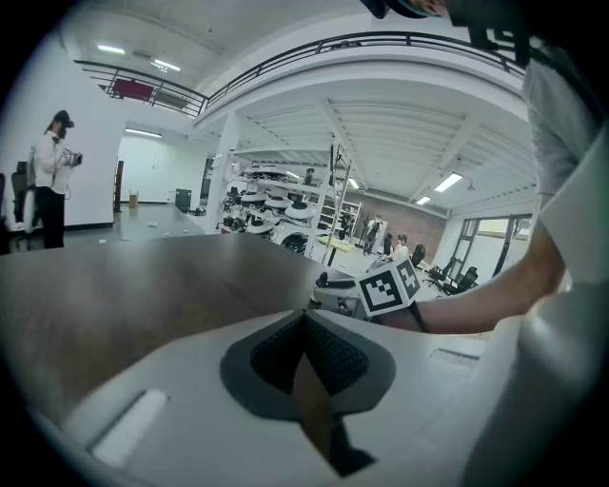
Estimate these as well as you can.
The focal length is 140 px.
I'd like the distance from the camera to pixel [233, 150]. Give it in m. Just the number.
2.011
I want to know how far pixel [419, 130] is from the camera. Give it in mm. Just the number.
1503
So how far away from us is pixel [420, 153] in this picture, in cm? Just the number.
206.2
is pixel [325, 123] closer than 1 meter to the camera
no
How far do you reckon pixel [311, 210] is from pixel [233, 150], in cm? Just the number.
176.7
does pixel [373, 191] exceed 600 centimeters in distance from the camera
no
